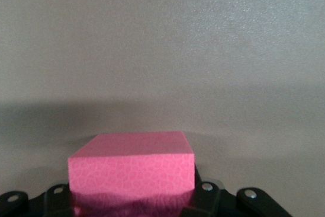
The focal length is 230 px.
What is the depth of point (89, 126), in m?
0.17
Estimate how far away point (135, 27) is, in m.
0.16
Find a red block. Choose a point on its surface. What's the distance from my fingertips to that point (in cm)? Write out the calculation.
Where the fingertips would meet: at (139, 163), depth ≈ 16.4 cm
Red block: at (131, 170), depth ≈ 10.7 cm
Forward = object depth - fingertip depth = 10.7 - 16.4 = -5.7 cm
Right of the fingertips ≈ 0.0 cm
Down from the fingertips ≈ -1.7 cm
Total distance = √(forward² + right² + down²) = √((-5.7)² + 0.0² + (-1.7)²) = 5.9 cm
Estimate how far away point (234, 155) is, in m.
0.17
